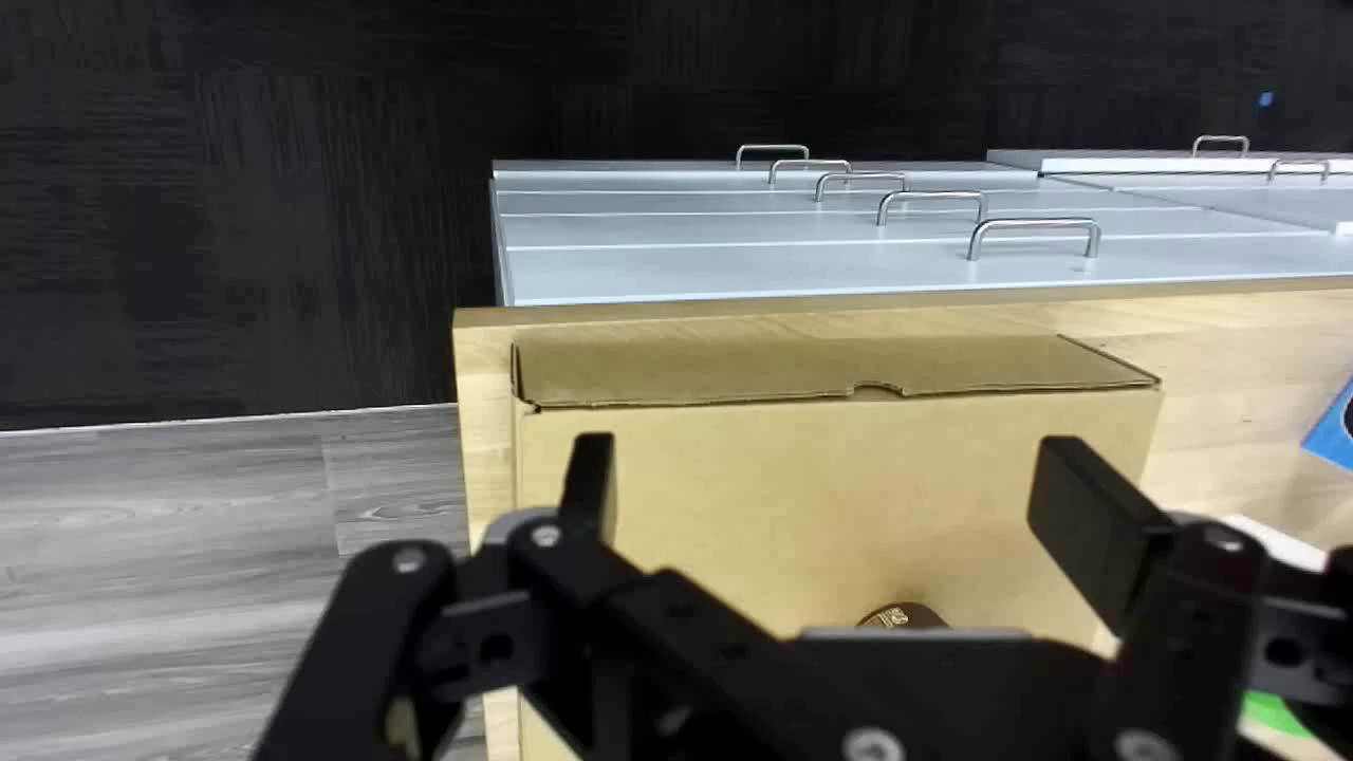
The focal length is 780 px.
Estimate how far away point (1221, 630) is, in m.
0.088
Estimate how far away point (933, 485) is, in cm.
37.3
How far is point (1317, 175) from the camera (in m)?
1.140
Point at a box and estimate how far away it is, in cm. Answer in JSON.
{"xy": [782, 477], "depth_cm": 35.1}
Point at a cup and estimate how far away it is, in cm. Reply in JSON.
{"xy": [905, 614], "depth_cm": 38.4}
